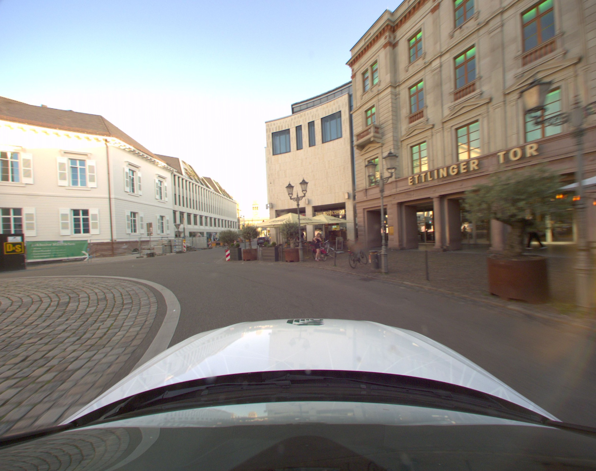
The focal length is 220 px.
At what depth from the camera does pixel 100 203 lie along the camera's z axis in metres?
24.4

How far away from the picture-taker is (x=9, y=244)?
49.5 ft

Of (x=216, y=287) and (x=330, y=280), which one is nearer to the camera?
(x=216, y=287)

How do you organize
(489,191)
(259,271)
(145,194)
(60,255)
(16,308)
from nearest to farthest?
(489,191) < (16,308) < (259,271) < (60,255) < (145,194)

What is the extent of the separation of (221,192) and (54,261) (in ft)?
164

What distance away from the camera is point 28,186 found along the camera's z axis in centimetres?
2157

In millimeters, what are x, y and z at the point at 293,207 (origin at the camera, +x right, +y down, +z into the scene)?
(-889, -2868, 23857)

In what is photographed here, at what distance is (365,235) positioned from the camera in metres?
18.9

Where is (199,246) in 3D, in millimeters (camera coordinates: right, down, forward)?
(-16198, 1989, 35361)

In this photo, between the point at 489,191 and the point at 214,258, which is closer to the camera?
the point at 489,191

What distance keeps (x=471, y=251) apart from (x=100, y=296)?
1597cm

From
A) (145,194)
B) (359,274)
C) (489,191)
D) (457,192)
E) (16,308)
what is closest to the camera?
(489,191)

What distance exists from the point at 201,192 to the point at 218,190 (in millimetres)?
14045

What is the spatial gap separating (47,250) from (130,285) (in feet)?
54.4

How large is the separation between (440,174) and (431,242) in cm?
756

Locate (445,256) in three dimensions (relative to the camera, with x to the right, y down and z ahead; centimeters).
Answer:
(714, 109, 1113)

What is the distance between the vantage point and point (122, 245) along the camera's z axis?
25.9 m

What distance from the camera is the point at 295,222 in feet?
41.4

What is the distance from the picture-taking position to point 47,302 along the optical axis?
218 inches

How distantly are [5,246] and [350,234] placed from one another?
2495 cm

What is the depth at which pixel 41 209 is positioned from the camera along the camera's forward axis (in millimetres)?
22058

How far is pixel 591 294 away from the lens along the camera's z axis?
4643 mm
